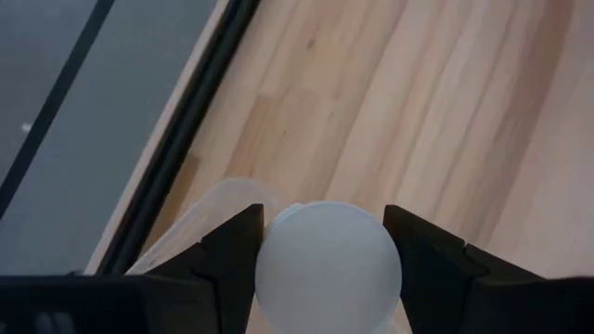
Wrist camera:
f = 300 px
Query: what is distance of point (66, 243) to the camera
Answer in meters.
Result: 0.933 m
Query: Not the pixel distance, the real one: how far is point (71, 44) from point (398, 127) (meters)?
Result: 1.291 m
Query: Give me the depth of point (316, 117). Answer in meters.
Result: 0.268 m
